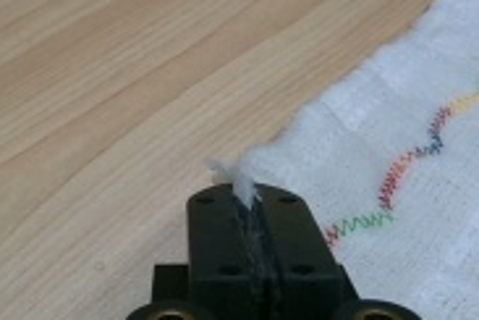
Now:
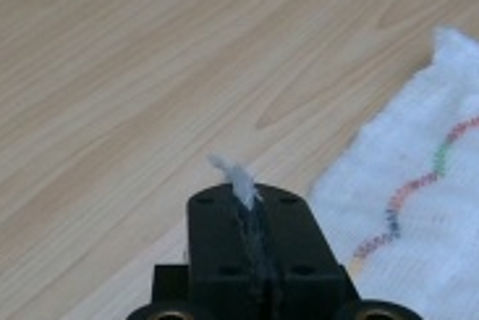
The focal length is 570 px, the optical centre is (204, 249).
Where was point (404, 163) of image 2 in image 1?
out of view
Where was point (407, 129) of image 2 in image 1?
out of view
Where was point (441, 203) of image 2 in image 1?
out of view
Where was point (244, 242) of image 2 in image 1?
on the gripper
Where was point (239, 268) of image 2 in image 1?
on the gripper
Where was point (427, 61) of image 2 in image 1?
out of view
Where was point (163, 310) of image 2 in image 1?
on the gripper
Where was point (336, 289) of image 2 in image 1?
on the gripper
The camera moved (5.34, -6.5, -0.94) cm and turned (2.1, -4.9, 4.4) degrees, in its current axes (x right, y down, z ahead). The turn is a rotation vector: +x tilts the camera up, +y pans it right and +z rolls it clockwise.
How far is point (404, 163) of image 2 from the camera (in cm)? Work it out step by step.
Same point in image 1: out of view, so can't triangulate
Depth: about 20.3 cm
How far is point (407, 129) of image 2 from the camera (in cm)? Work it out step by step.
Same point in image 1: out of view, so can't triangulate
Depth: about 21.1 cm
